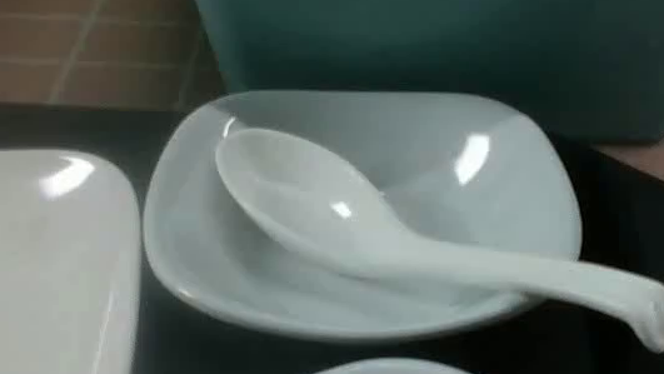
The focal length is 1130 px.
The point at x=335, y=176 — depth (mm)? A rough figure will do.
380 millimeters
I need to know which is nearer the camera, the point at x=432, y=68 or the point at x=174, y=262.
The point at x=174, y=262
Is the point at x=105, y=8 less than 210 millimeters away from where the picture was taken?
No
